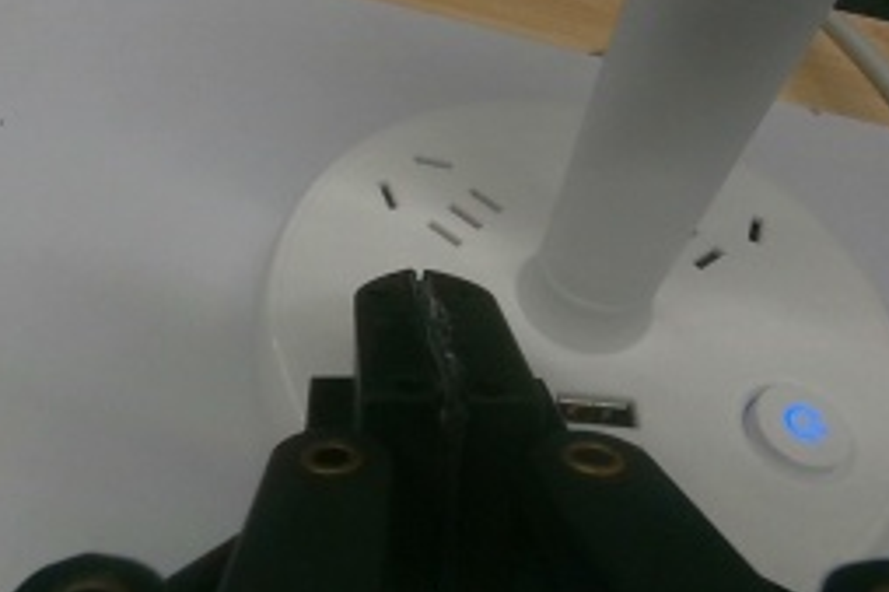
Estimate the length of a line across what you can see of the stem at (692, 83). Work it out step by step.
True size: about 2.1 cm
Edges: (612, 35), (756, 121)
Apparent size = sqrt((756 - 612)^2 + (121 - 35)^2) = 168 px
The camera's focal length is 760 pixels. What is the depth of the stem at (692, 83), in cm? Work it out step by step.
Depth = focal length * true size / apparent size = 760 * 2.1 / 168 = 9.5 cm
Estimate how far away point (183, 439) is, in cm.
15.1
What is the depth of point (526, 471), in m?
0.074
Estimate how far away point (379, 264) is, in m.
0.143
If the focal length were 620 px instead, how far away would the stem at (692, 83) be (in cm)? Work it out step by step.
Depth = focal length * true size / apparent size = 620 * 2.1 / 168 = 7.8 cm
